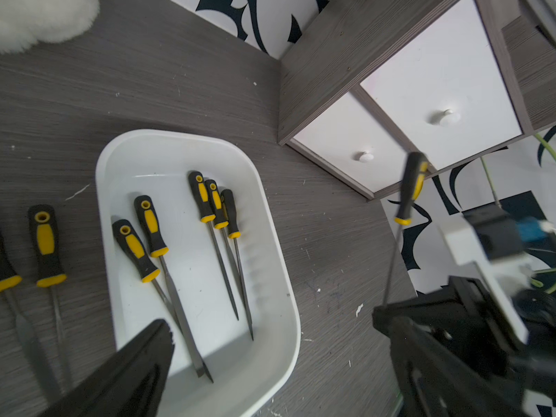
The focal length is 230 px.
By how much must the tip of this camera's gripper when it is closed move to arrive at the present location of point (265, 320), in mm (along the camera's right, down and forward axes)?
(-14, 76, 182)

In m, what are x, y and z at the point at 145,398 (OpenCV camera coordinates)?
(-0.046, 0.061, 0.082)

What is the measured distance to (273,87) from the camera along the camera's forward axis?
1.672 feet

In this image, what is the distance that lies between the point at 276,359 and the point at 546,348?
21.7 cm

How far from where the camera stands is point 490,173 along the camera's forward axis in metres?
0.568

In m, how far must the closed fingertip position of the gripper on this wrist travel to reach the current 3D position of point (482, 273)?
0.185

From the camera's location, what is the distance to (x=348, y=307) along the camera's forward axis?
1.413ft

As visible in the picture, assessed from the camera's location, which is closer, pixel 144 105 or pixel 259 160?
pixel 144 105

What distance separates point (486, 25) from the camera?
271 millimetres

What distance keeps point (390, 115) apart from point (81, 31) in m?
0.421

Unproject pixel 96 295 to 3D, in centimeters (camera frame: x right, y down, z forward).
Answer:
(-15.7, 7.0, 20.3)

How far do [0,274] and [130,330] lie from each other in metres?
0.097

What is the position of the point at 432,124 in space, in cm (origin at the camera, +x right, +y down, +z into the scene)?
(26.8, -13.6, 40.2)

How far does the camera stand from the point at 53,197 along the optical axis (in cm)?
20.4

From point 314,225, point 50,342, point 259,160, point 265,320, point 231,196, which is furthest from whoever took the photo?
point 314,225

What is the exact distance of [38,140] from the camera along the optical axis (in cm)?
20.9

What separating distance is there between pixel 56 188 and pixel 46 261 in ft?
0.211

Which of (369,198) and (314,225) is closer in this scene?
(314,225)

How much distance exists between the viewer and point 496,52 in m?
0.297

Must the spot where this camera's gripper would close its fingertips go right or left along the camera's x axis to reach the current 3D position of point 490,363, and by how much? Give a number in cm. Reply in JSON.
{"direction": "right", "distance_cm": 16.2}

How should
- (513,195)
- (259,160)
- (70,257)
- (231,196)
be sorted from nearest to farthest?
(70,257), (231,196), (259,160), (513,195)

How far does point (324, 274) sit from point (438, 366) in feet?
1.162

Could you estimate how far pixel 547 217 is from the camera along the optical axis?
1.669 ft

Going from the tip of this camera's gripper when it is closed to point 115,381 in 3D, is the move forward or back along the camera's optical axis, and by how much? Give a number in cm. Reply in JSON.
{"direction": "back", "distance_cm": 3.0}

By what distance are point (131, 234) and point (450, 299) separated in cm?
30.6

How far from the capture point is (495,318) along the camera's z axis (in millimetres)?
194

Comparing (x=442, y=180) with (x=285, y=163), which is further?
(x=442, y=180)
